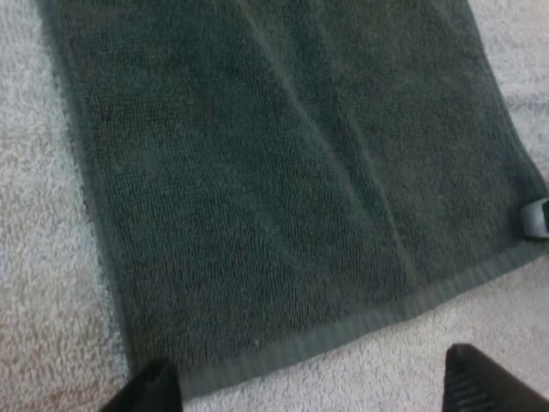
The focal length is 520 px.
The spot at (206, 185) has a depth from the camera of 8.8 inches.
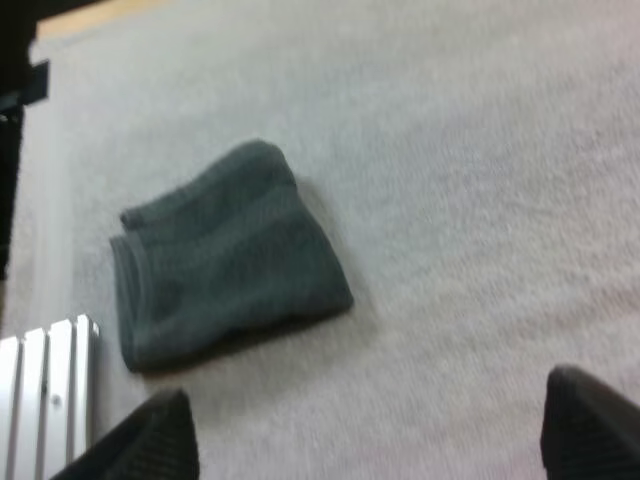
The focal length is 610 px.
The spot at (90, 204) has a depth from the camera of 19.9 inches.
